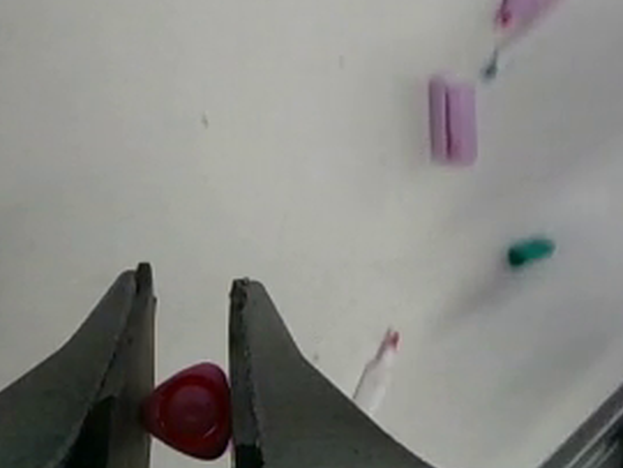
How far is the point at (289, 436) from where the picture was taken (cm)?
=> 8.4
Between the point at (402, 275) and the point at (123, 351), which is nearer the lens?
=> point at (123, 351)
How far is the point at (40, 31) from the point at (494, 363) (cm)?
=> 32.6
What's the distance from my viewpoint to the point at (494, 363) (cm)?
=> 52.5
